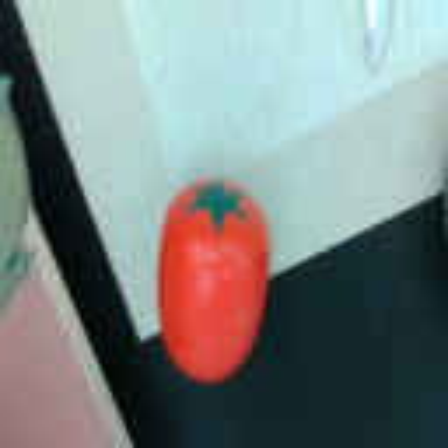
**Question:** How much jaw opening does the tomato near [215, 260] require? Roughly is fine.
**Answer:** I'd put it at 4 cm.

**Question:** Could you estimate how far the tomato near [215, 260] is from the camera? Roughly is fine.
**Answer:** 16 cm.

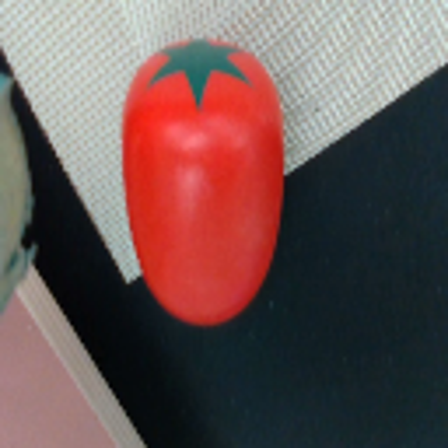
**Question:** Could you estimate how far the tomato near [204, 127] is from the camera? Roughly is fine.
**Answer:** 11 cm.

